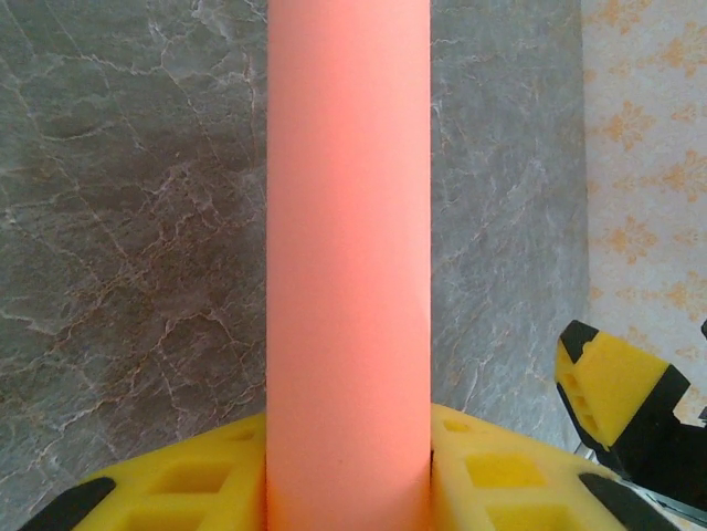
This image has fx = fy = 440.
Prompt: Find the distance between the point at (297, 315) and the camera. Answer in mm. Roughly is fine. Digits only.
Response: 61

Prompt: Can you tell how far the point at (476, 91) is from the camera (mm)? Roughly is fine. Digits only.
Response: 294

Prompt: If you measured from the camera, would the sheet located at (348, 221) or the point at (129, 457) be closer?
Response: sheet located at (348, 221)

Prompt: Quick one: depth of the point at (655, 207) (mm)? Roughly is fine. Digits only.
Response: 518

Prompt: i need the depth for the point at (158, 233)
Answer in mm. Roughly is fine. Digits only.
Response: 132

Prompt: The sheet located at (348, 221) from the point at (440, 75), distance (mm)? Roughly is fine. Digits only.
Response: 232

Prompt: How far is the point at (188, 496) from me, looking through this camera (mm)? Roughly is fine. Digits only.
Response: 61

Prompt: What is the distance between the camera and the point at (440, 75) (mm)? Roughly is fine. Digits only.
Response: 258

